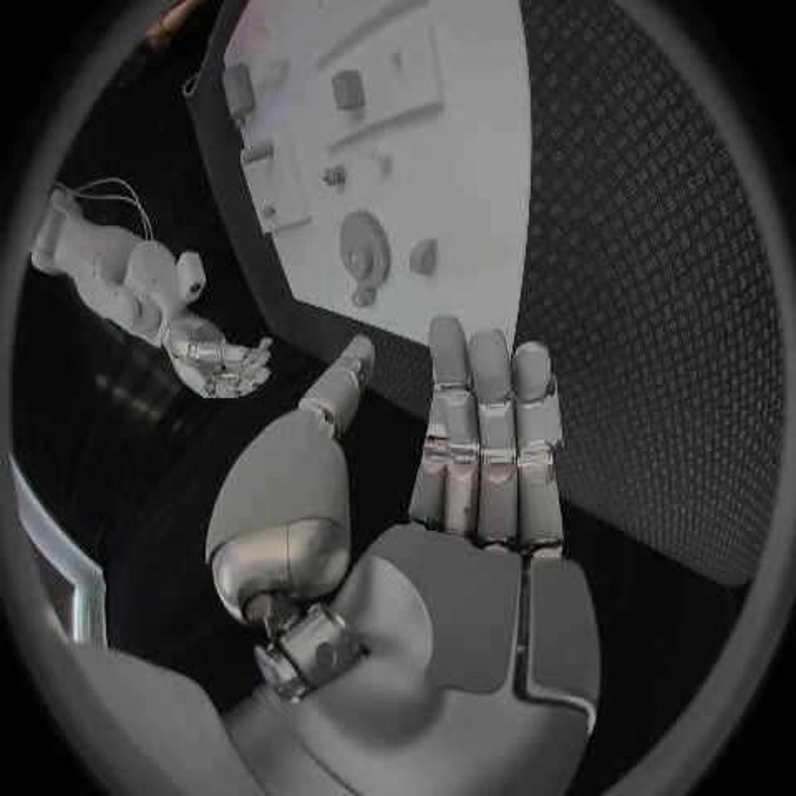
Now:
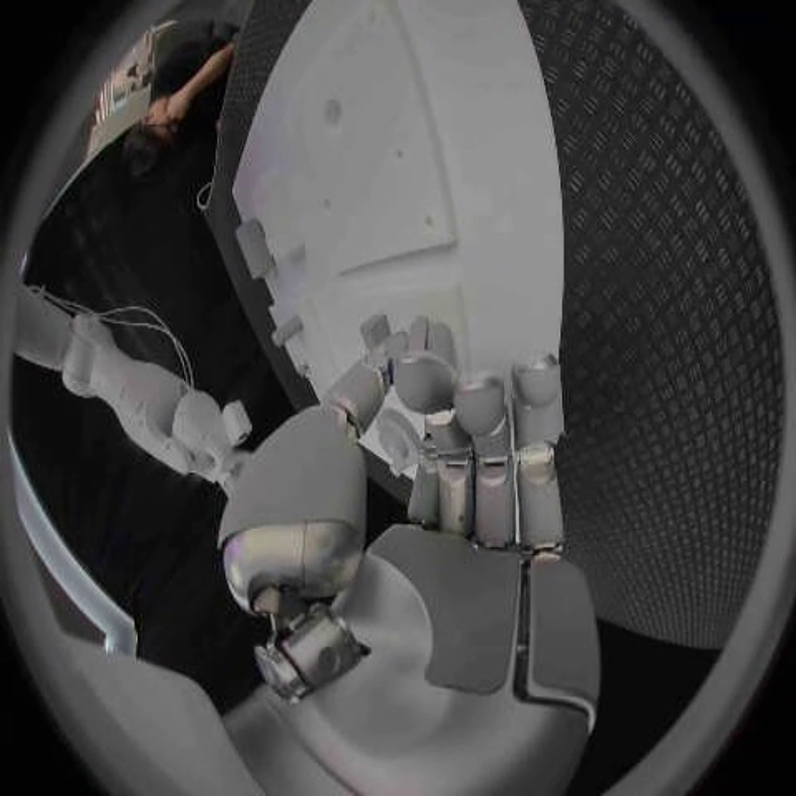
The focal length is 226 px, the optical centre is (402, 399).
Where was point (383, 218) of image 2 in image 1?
out of view
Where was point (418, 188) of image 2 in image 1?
out of view
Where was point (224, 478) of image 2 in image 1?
[171, 338]
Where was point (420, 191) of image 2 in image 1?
out of view
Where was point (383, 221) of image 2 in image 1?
out of view
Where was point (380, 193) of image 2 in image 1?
out of view
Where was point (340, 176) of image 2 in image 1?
out of view
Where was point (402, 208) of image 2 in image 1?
out of view
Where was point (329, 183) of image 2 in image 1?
out of view
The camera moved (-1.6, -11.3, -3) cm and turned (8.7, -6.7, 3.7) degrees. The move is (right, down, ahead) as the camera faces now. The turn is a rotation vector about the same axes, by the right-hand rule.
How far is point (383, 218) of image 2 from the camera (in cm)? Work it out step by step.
Match in image 1: out of view, so can't triangulate
Depth by eye ≈ 11.1 cm
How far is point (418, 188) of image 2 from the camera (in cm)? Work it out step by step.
Match in image 1: out of view, so can't triangulate
Depth by eye ≈ 9.0 cm
